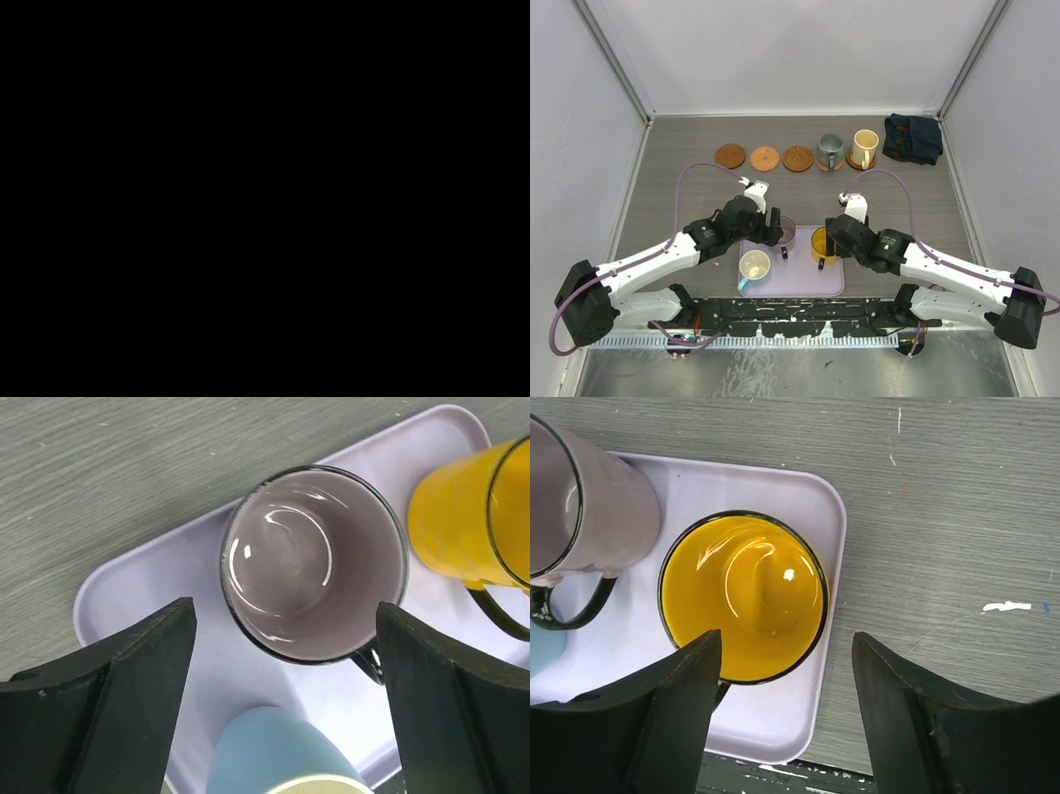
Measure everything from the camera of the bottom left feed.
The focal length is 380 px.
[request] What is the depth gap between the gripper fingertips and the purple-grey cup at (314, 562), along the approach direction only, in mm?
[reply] 77 millimeters
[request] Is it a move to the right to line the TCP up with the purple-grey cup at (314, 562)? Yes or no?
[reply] yes
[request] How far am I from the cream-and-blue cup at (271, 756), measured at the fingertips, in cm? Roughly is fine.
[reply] 7 centimeters
